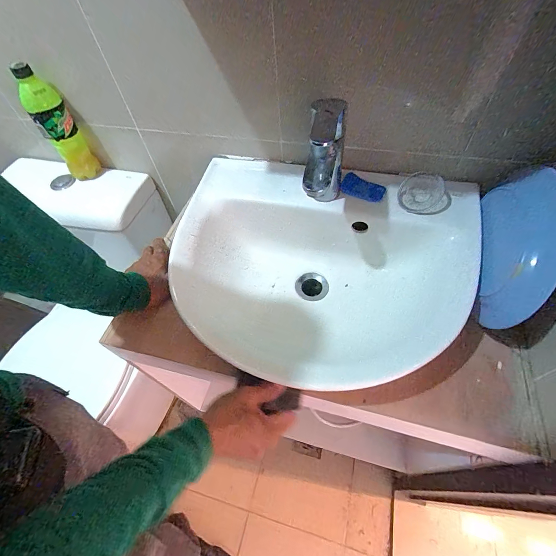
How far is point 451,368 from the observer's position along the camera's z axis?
0.418 meters

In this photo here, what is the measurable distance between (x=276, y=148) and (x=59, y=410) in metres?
0.576

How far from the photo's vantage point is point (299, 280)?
1.912 feet

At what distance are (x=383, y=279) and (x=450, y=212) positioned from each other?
149 millimetres

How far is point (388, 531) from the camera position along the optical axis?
0.881 metres

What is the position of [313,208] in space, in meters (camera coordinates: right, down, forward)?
(0.063, -0.122, 0.520)

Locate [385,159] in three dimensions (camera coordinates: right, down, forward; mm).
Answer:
(179, -198, 492)

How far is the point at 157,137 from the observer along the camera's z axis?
596 millimetres

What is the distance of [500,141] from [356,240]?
241 millimetres

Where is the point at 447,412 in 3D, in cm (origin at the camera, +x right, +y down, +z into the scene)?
(22.4, 17.7, 38.8)

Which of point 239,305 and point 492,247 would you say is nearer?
point 492,247

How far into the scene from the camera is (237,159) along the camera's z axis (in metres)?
0.582

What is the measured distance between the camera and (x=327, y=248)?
564 mm

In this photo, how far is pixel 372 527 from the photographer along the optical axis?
2.905ft

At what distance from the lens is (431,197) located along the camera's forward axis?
47.6 cm

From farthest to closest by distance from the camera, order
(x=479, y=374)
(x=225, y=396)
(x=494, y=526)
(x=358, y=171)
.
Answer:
(x=494, y=526)
(x=358, y=171)
(x=479, y=374)
(x=225, y=396)

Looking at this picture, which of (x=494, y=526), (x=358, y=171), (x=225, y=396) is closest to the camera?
(x=225, y=396)

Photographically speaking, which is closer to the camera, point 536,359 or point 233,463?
point 536,359

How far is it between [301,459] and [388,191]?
932 mm

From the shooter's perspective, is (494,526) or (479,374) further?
(494,526)

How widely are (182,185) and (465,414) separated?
0.679m

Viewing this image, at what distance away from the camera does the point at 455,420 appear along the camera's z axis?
38.2 cm

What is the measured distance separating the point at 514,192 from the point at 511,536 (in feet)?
3.209
